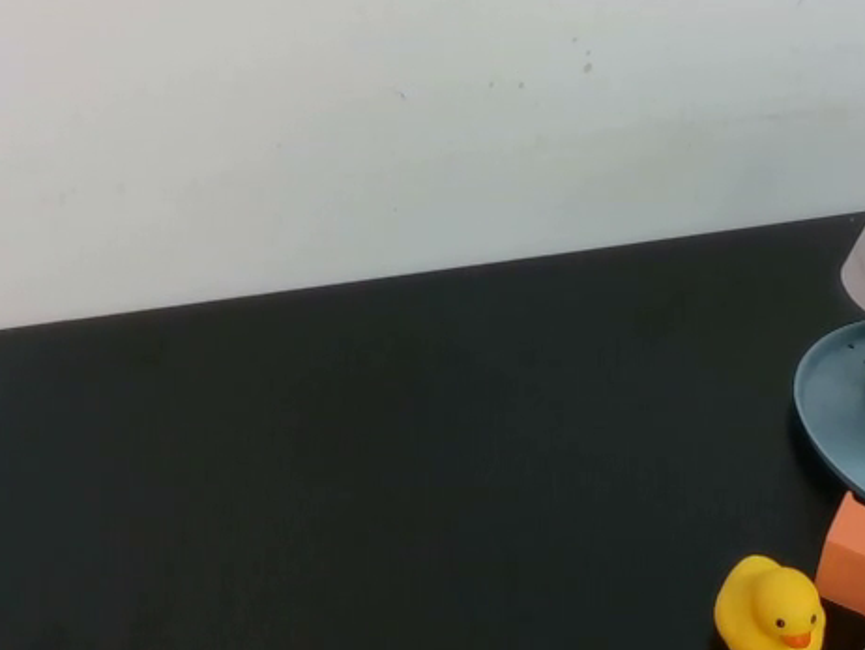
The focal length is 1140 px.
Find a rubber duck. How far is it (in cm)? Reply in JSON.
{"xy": [768, 613], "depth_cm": 46.6}
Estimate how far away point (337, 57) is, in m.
0.617
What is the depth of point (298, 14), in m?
0.595
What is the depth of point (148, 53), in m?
0.572
